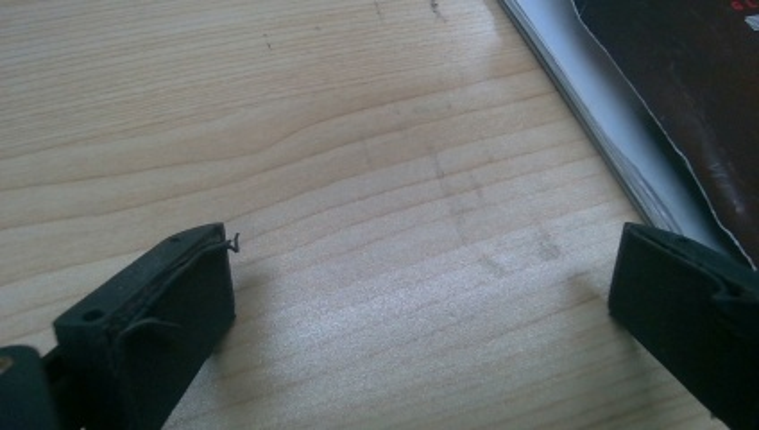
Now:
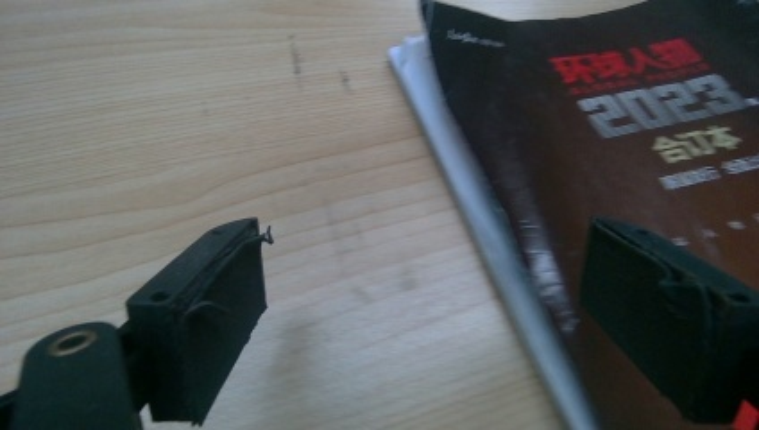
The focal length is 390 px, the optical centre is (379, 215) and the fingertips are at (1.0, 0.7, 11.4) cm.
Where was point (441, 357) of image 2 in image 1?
[605, 346]
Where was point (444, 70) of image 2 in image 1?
out of view
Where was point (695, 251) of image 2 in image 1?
out of view
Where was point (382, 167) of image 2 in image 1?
[495, 107]
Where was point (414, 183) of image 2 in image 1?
[539, 126]
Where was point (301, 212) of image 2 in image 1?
[401, 162]
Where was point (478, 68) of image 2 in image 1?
out of view
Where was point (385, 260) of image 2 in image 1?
[515, 222]
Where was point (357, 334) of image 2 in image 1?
[490, 316]
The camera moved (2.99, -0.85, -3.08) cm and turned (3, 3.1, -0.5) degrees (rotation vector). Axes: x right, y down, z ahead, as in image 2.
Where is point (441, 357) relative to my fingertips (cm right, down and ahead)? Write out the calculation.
Match in image 1: (605, 346)
Lens distortion: small
Corrected for the turn = (605, 346) rotated by (-3, -3.1, 0.5) degrees = (580, 367)
Shift in x = 580 - 441 = 139 px
Pixels from centre = 580 - 379 = 201 px
Depth = (focal length * move right - pixels from centre * move ahead) / shift = (390 * 2.99 - 201 * (-3.08)) / 139 = (1166.1 - (-619.08)) / 139 = 1785.18 / 139 = 12.8 cm
Right of the camera = (x - centre x) * depth / focal length = (441 - 379) * 12.8 / 390 = 2.0 cm
Down from the camera = (y - centre y) * depth / focal length = (357 - 215) * 12.8 / 390 = 4.7 cm
Offset = (right, down, depth) - fingertips = (2.0, 4.7, 12.8) - (1.0, 0.7, 11.4) = (1.0, 4.0, 1.4) cm
Between the fingers? no
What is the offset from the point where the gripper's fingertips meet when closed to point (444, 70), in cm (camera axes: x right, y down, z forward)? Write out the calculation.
Match in image 1: out of view, so can't triangulate
Depth by eye ≈ 17.5 cm
Right of the camera = (x - centre x) * depth / focal length = (444 - 379) * 17.5 / 390 = 2.9 cm
Down from the camera = (y - centre y) * depth / focal length = (70 - 215) * 17.5 / 390 = -6.5 cm
Offset = (right, down, depth) - fingertips = (2.9, -6.5, 17.5) - (1.0, 0.7, 11.4) = (1.9, -7.2, 6.1) cm
Between the fingers? no
